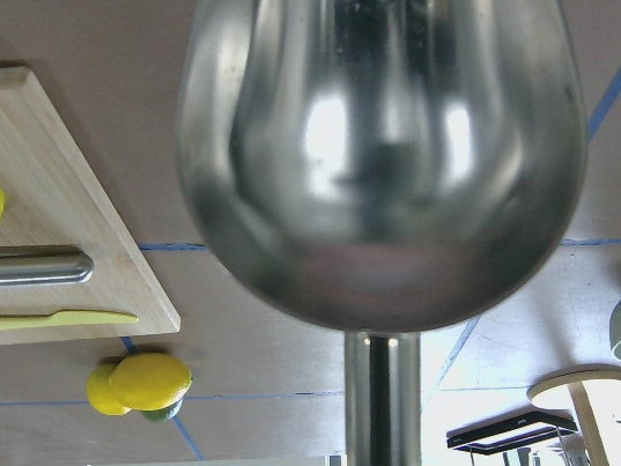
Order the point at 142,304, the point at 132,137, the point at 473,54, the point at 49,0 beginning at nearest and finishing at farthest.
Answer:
the point at 473,54 < the point at 49,0 < the point at 132,137 < the point at 142,304

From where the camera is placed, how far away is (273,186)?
0.335 ft

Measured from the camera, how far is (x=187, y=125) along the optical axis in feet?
0.385

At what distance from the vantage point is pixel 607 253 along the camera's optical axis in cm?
49.7

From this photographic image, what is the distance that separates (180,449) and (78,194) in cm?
80.3

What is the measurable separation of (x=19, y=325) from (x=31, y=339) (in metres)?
0.048

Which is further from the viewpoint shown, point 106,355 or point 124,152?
point 106,355

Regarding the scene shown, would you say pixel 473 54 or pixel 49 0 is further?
pixel 49 0

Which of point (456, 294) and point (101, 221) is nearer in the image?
point (456, 294)

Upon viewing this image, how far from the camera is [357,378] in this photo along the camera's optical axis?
0.380ft

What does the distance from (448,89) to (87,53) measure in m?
0.266

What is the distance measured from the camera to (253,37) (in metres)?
0.101

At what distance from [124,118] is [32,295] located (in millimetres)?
240

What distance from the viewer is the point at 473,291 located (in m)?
0.110

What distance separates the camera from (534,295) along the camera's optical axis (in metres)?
0.565

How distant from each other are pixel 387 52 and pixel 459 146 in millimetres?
21

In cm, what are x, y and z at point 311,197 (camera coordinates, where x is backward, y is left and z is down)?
(-10.0, 0.0, -0.7)

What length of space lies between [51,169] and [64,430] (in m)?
0.702

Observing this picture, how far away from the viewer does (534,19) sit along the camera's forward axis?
100mm

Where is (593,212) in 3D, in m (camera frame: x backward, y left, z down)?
(-0.441, -0.239, -0.017)

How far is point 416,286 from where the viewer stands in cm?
10.6

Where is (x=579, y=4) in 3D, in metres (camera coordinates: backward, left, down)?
(-0.280, -0.146, -0.124)

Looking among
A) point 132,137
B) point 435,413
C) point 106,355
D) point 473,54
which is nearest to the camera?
point 473,54
